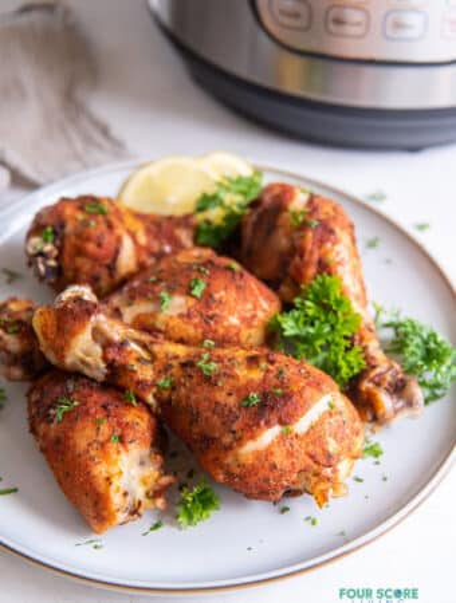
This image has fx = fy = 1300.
Figure out the length of the chicken drumstick at column 219, row 399. Give it in centimetres. Leave out the unit.
Answer: 13.5
Quick check: the chopped parsley garnish at column 322, row 328 wider than 2 centimeters? (Y/N)
Answer: Y.
How long is the pressure cooker button at column 405, row 24? Give it in centimetres. Leave out the unit.
Answer: 2.0
